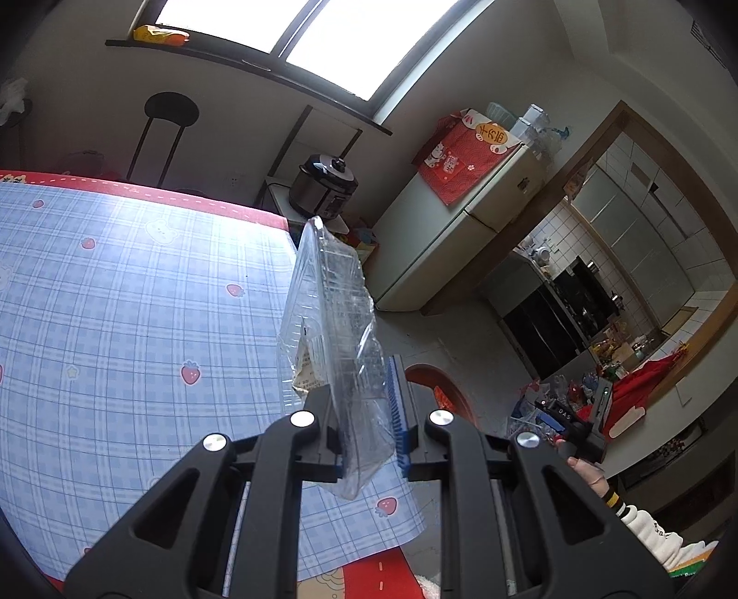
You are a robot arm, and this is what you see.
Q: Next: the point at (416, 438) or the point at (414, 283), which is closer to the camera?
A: It's the point at (416, 438).
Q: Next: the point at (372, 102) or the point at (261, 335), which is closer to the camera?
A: It's the point at (261, 335).
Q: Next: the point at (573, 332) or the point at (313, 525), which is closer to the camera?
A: It's the point at (313, 525).
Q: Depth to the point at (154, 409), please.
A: Maybe 8.9 in.
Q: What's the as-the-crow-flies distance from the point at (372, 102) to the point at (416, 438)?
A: Around 70.0 in.
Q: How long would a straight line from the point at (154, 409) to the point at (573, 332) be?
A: The distance is about 132.5 in.
